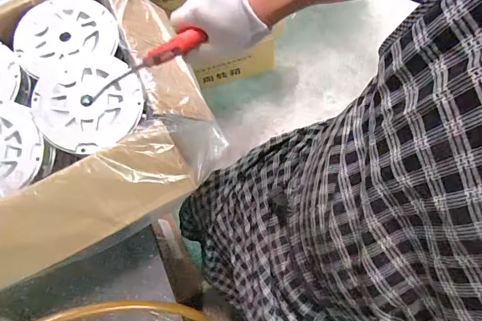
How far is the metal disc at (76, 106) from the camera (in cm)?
45.1
